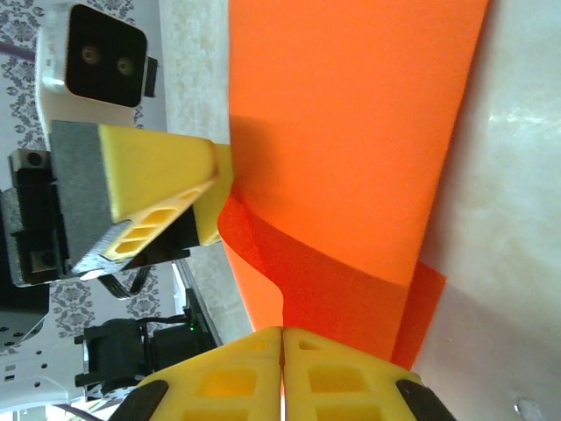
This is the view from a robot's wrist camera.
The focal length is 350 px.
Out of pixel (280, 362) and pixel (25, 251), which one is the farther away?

Pixel (25, 251).

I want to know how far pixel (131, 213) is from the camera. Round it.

11 cm.

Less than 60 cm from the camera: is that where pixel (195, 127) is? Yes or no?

Yes.

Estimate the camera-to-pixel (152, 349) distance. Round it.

43 cm.

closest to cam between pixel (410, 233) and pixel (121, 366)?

Pixel (410, 233).

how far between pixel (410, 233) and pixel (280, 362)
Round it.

6 cm.

